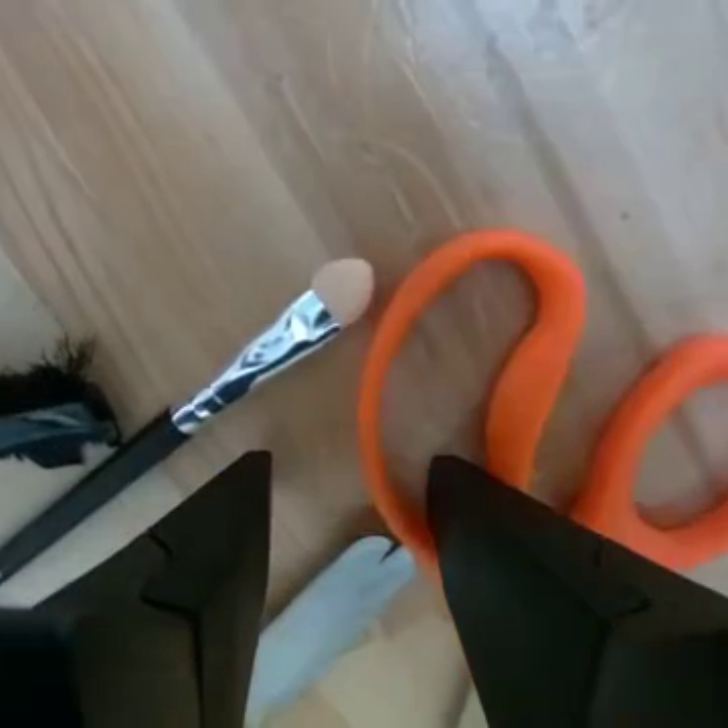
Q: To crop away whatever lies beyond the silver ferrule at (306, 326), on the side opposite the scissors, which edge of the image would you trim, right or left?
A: left
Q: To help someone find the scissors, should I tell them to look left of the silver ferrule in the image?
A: no
